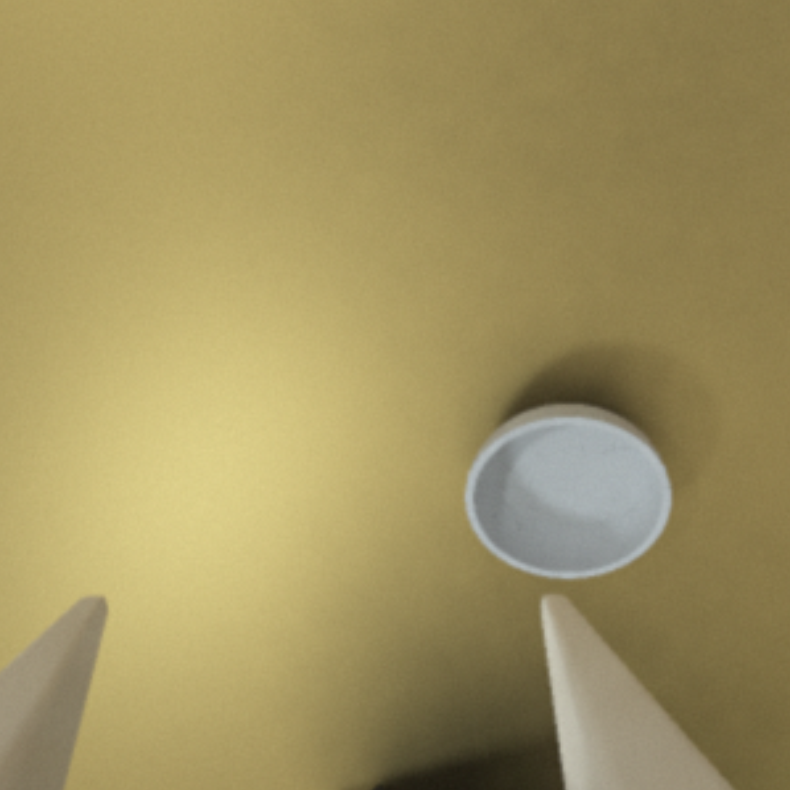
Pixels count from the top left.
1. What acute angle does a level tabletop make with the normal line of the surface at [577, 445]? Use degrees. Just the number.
90
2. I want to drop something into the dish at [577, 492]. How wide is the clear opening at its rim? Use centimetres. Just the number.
5
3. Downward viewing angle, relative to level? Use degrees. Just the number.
59
